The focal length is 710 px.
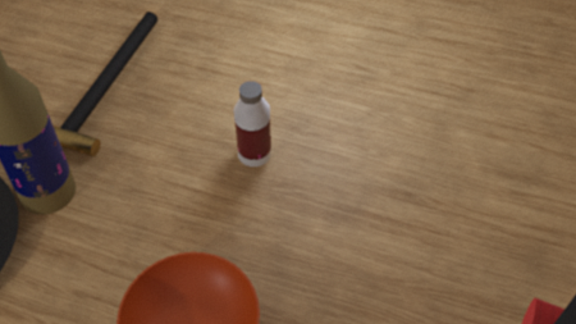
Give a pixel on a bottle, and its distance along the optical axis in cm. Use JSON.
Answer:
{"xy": [18, 127], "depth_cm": 81.9}

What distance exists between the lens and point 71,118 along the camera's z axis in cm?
102.8

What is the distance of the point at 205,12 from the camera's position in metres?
1.209

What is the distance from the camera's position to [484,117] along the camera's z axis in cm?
106.0

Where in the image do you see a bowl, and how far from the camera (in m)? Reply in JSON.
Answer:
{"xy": [187, 319], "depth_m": 0.862}

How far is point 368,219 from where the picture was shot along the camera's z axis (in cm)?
95.1

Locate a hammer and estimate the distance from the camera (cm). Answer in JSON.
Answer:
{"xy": [100, 90], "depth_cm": 106.8}
